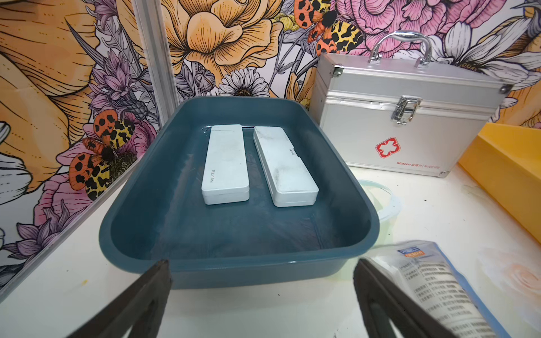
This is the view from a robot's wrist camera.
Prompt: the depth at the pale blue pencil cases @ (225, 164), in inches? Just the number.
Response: 11.5

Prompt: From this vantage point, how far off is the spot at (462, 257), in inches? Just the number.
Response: 9.1

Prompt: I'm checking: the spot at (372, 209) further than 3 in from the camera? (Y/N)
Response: Y

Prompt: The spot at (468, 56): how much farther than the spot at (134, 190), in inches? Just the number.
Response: 7.2

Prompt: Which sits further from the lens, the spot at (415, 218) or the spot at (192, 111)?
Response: spot at (192, 111)

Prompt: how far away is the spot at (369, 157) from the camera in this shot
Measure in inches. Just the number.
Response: 13.7

